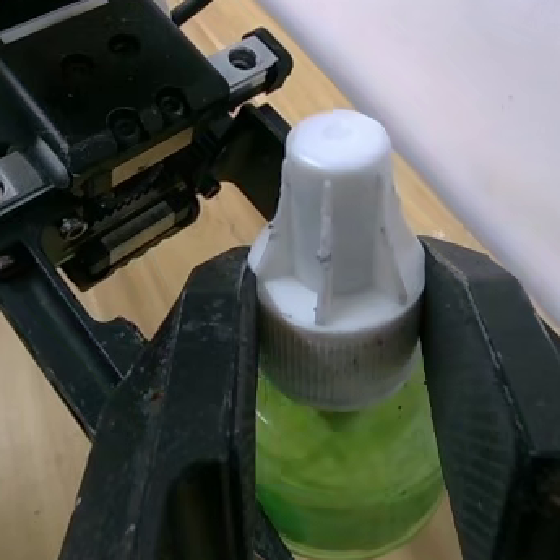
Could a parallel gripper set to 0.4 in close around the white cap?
no
